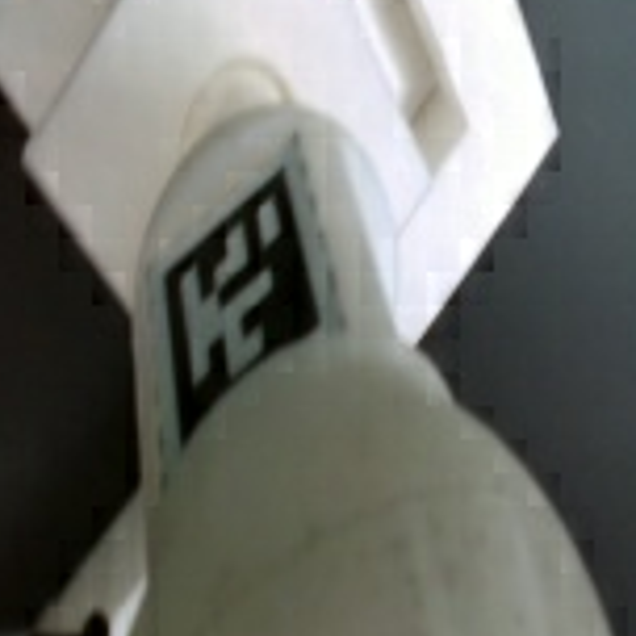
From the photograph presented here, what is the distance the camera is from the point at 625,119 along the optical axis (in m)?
0.217

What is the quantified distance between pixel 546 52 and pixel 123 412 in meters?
0.145

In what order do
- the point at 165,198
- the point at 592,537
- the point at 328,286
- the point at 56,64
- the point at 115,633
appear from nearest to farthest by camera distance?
1. the point at 328,286
2. the point at 165,198
3. the point at 56,64
4. the point at 115,633
5. the point at 592,537

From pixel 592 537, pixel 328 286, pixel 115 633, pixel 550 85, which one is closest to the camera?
pixel 328 286

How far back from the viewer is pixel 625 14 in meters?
0.208

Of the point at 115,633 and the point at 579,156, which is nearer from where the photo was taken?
the point at 115,633

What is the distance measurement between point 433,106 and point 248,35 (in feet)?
0.247

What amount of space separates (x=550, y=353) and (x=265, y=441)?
17.5 centimetres

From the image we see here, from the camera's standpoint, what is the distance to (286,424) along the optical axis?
84 mm

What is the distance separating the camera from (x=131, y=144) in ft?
0.412

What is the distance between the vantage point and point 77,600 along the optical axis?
208mm

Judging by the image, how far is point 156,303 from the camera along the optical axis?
0.372 ft

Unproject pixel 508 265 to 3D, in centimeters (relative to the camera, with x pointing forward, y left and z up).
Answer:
(22.1, -6.5, 1.0)

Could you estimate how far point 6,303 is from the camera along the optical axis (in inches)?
7.47

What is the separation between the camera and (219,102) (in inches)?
4.96

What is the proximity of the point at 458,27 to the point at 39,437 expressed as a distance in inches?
5.37

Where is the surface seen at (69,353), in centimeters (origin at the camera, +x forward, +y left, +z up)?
(19.7, 7.1, -0.6)

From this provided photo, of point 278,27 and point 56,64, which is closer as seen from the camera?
point 278,27

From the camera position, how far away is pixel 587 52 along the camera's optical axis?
0.209 m

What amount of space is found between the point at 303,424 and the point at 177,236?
4.4 cm

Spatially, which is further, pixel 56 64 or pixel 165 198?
pixel 56 64

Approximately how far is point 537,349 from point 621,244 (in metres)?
0.036

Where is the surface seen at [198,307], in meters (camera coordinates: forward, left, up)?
(0.109, 0.019, 0.001)
